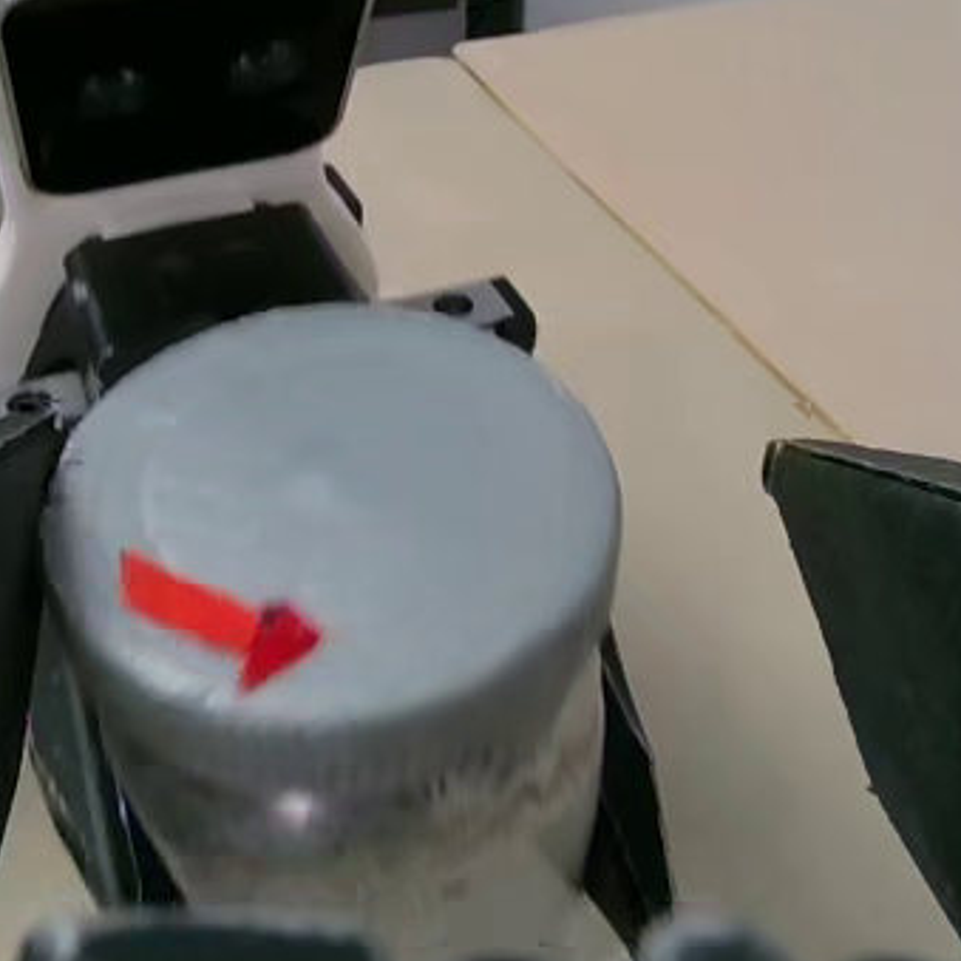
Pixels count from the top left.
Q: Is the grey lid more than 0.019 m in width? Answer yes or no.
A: Yes.
